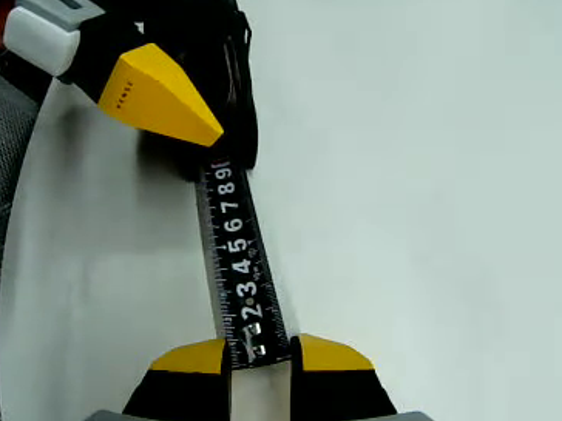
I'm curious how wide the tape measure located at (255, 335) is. roughly 23 mm
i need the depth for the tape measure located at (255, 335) roughly 107 mm
